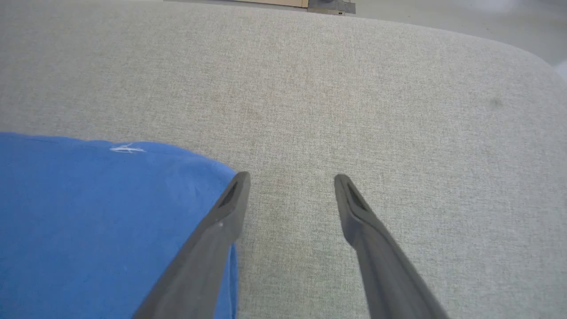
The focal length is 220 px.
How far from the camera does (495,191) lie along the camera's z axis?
0.166 meters

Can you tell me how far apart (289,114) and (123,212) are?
0.136 metres

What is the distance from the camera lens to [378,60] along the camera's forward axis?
202mm

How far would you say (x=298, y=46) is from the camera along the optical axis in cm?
20.3

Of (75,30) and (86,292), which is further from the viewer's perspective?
(75,30)

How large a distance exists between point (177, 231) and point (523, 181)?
0.269 meters

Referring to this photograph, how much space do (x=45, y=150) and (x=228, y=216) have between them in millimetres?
176

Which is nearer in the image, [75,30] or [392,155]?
[392,155]

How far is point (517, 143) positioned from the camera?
0.182 metres

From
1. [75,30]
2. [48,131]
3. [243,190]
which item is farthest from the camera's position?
[75,30]

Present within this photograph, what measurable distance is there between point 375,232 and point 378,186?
0.091 metres

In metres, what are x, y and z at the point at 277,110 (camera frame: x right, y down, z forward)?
(-0.005, -0.039, 0.175)

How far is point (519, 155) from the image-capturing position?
7.01 inches

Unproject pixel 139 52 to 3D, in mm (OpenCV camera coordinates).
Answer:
(-130, -96, 192)

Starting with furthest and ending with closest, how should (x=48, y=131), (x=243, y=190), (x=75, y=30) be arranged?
(x=75, y=30)
(x=48, y=131)
(x=243, y=190)

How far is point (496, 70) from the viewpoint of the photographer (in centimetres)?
21.0

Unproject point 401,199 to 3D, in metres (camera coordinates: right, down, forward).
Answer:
(0.085, 0.030, 0.157)

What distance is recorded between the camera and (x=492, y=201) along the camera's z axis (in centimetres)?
16.3

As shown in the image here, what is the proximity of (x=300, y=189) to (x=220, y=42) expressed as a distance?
6.07 inches

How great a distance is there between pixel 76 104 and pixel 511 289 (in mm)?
358

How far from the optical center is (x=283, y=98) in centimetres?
18.0

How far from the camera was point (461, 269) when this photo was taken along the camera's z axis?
14.6 cm
